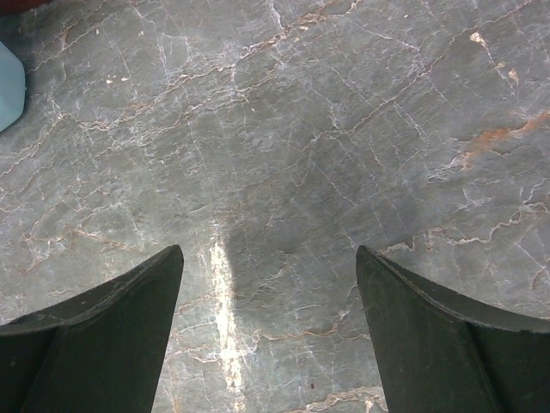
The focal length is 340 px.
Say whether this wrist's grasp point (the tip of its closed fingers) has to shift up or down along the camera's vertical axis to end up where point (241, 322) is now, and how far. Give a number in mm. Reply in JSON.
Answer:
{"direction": "down", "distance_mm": 41}

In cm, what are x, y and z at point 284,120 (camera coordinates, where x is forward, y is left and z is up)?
(17.9, -0.6, 4.6)

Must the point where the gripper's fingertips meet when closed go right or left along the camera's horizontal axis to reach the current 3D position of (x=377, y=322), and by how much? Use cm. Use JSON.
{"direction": "right", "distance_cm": 3.9}

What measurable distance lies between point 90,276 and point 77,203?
0.147ft

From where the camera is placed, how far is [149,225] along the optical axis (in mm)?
192

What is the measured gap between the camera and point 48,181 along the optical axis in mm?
207

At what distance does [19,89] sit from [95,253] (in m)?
0.111

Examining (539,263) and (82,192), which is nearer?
(539,263)

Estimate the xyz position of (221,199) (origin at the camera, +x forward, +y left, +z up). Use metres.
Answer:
(0.184, 0.029, 0.004)

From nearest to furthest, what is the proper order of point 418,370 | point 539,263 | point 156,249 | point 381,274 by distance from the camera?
point 418,370 → point 381,274 → point 539,263 → point 156,249

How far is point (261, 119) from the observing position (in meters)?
0.182

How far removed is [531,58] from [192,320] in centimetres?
21.5

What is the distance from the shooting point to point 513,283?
155 millimetres

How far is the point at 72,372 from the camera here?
0.068 m

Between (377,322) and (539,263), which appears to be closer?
(377,322)

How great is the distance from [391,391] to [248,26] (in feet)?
0.606

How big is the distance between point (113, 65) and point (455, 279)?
0.223m

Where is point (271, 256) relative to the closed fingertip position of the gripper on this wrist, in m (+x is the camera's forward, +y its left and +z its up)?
(0.029, -0.001, -0.005)

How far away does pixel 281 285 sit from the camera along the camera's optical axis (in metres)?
0.176

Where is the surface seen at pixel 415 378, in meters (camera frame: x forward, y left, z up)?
(0.089, -0.038, -0.045)

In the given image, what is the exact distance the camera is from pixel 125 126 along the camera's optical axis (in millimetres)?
198

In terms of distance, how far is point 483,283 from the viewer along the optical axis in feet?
0.515

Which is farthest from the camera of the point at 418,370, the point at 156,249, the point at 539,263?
the point at 156,249

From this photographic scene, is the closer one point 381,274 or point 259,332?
point 381,274

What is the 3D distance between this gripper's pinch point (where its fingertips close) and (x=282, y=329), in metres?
0.051

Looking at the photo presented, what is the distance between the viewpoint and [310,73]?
0.177m

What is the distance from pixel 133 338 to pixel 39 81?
0.197 meters
